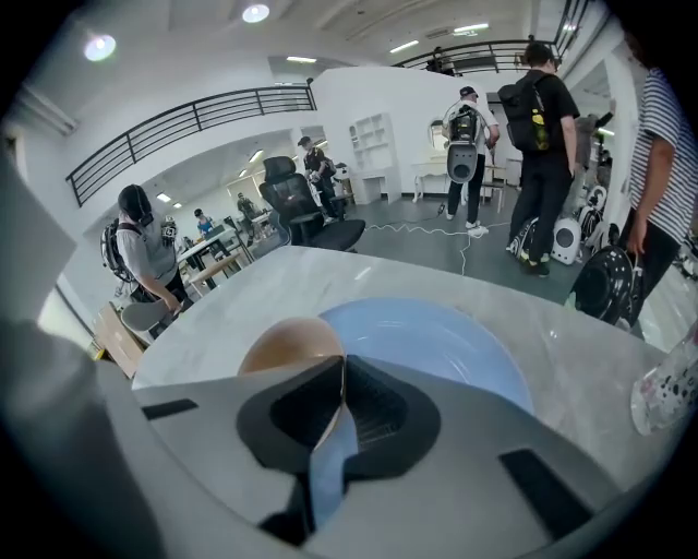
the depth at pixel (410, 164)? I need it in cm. 297.2 cm or so.
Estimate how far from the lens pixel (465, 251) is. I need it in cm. Roughly 143.5 cm.
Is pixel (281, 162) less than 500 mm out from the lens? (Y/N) N
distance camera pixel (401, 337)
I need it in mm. 174 mm or so.
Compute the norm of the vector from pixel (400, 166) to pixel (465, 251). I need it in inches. They're about 107.9 in apart.
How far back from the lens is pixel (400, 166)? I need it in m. Maybe 3.138 m.
